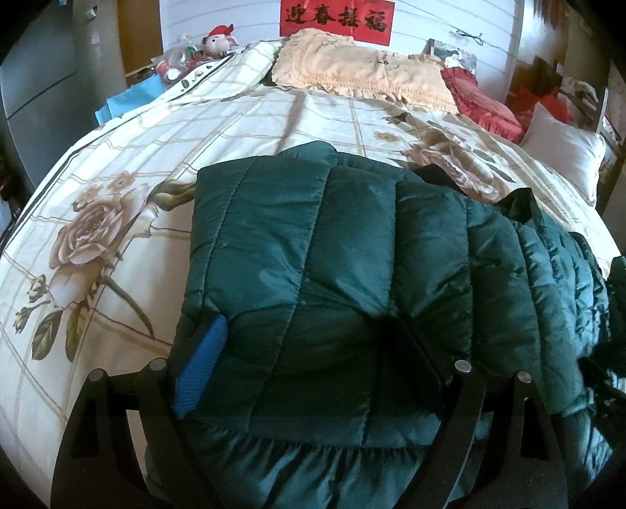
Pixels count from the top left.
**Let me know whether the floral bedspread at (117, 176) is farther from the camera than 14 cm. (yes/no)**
yes

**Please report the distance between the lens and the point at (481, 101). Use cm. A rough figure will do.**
57

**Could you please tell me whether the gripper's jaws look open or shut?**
The jaws look open, with a wide gap between them.

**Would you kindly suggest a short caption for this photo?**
Green quilted garment on a floral bed

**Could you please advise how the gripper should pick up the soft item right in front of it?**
Pinch the fabric gently, avoiding snags

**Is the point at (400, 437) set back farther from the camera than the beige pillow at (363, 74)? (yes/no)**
no

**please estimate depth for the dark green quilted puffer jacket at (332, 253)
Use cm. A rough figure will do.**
11

